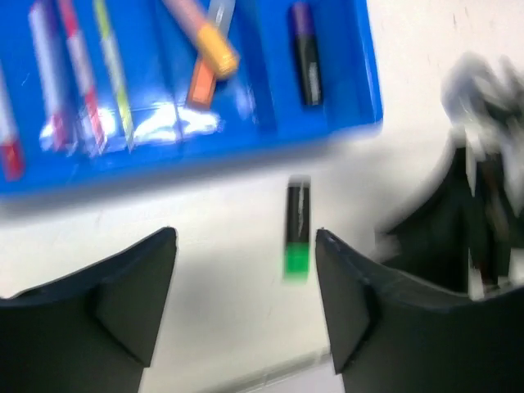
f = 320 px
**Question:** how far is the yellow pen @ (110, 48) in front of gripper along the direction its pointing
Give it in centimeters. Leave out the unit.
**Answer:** 20.5

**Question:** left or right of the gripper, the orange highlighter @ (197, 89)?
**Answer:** left

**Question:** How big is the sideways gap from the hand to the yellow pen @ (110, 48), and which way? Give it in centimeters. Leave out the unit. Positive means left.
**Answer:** 12.8

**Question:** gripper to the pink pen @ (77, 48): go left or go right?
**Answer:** left

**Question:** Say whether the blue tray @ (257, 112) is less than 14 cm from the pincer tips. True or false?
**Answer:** False.

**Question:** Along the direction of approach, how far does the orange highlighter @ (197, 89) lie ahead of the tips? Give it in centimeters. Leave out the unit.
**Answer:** 18.3

